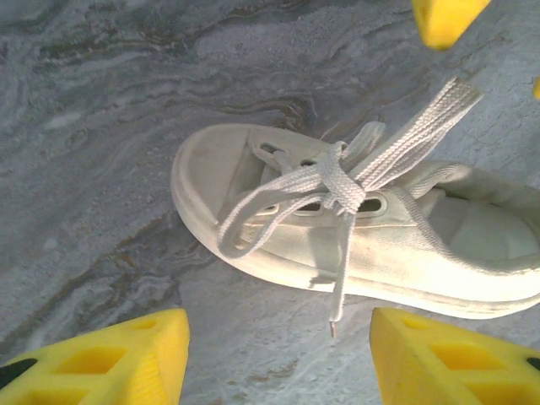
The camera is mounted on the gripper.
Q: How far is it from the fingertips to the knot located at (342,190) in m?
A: 0.078 m
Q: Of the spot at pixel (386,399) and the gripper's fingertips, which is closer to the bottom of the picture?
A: the spot at pixel (386,399)
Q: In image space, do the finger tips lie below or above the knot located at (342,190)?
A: below
